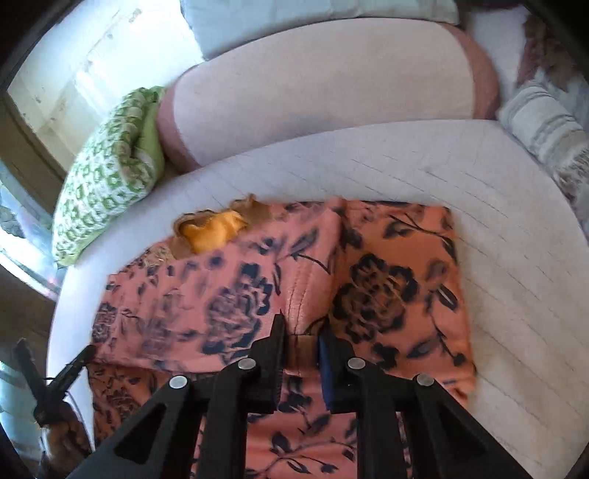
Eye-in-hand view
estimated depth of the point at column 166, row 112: 359 millimeters
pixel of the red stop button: no red stop button visible
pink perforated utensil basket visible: false
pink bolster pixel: column 324, row 92
